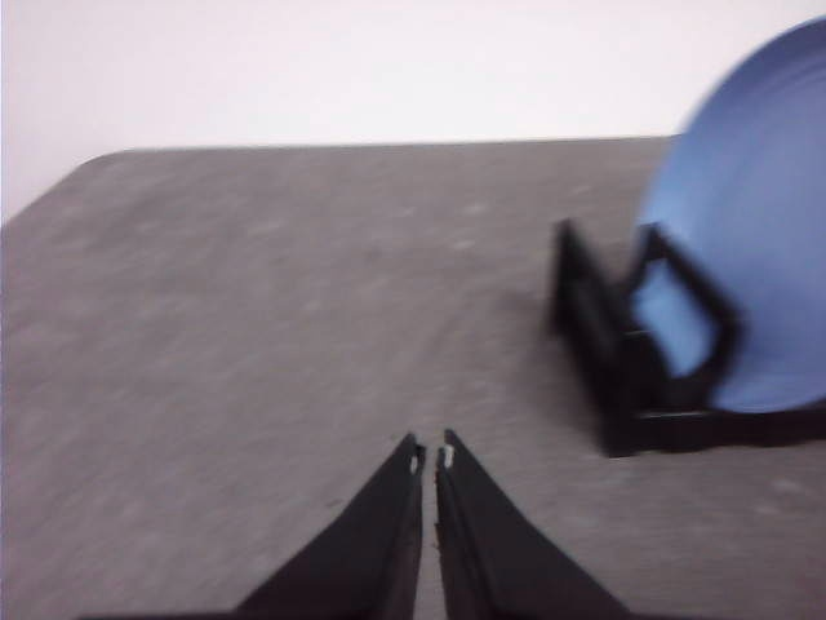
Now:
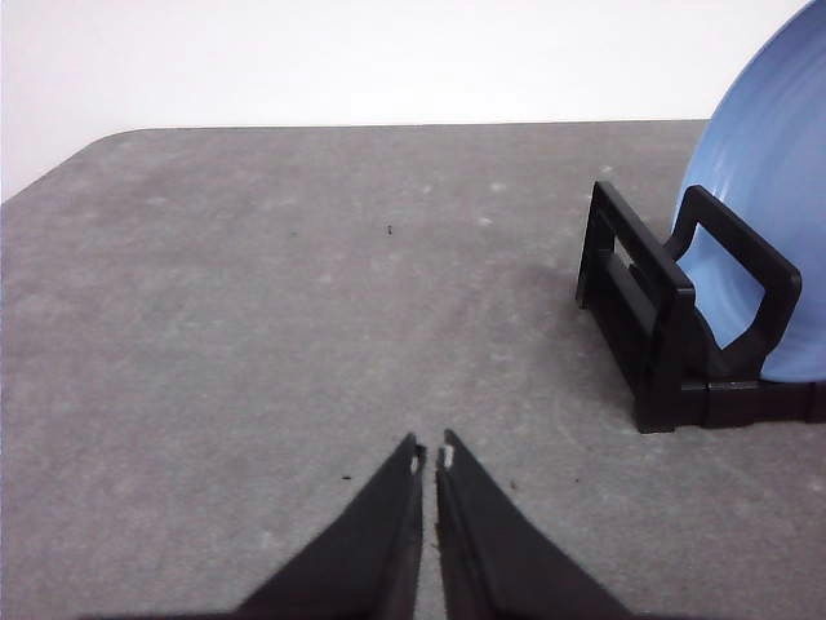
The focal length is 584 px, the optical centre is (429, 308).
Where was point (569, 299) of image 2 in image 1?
[542, 324]
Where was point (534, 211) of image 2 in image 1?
[512, 235]
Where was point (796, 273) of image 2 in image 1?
[745, 313]
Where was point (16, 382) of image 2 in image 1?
[19, 413]
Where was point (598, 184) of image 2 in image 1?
[566, 221]
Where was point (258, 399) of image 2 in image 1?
[251, 427]
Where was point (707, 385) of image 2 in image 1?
[664, 412]
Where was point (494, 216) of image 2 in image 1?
[473, 240]
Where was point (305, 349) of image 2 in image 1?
[294, 377]
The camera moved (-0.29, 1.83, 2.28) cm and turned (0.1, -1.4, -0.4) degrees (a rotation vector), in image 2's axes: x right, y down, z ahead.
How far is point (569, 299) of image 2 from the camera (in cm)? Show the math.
Match in image 1: (542, 324)
Lens distortion: small
With the camera's turn undone = (542, 324) rotated by (-0.1, 1.4, 0.4) degrees = (557, 326)
Parallax in y = 326 - 299 = 27 px
Pixels from centre = 326 - 308 = 18 px
Depth = (focal length * move down - pixels from centre * move ahead) / parallax = (584 * 1.83 - 18 * 2.28) / 27 = (1068.72 - 41.04) / 27 = 1027.68 / 27 = 38.1 cm
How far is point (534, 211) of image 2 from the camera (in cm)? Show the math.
Match in image 1: (512, 235)
Lens distortion: small
With the camera's turn undone = (512, 235) rotated by (-0.1, 1.4, 0.4) degrees = (527, 236)
Parallax in y = 236 - 211 = 25 px
Pixels from centre = 236 - 308 = -72 px
Depth = (focal length * move down - pixels from centre * move ahead) / parallax = (584 * 1.83 - (-72) * 2.28) / 25 = (1068.72 - (-164.16)) / 25 = 1232.88 / 25 = 49.3 cm
